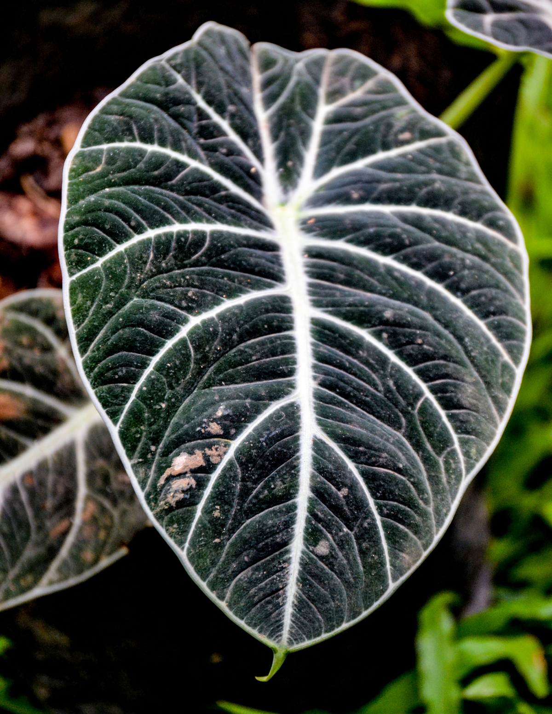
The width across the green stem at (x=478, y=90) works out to 6 millimetres.
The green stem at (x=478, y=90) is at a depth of 200 millimetres.
